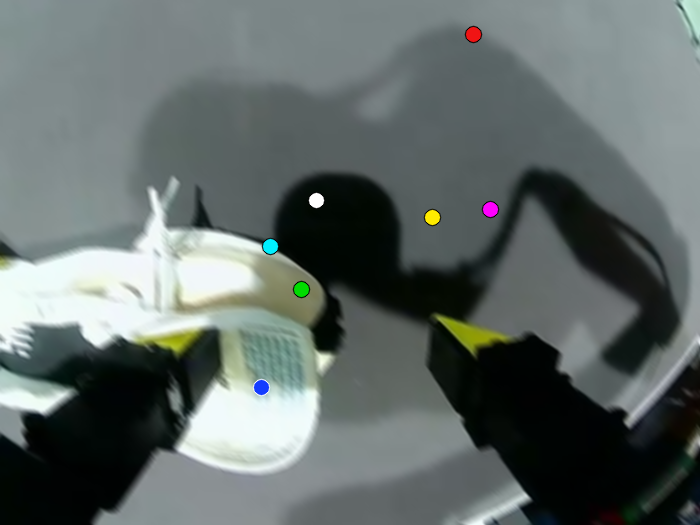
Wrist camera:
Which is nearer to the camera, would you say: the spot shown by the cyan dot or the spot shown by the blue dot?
The spot shown by the blue dot
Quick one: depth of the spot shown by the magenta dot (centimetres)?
19.0 cm
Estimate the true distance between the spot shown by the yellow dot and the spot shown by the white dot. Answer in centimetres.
6.8 cm
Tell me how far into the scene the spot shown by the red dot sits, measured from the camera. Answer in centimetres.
16.7 cm
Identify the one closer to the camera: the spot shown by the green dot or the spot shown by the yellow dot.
The spot shown by the green dot
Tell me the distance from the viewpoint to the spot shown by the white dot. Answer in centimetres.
17.6 cm
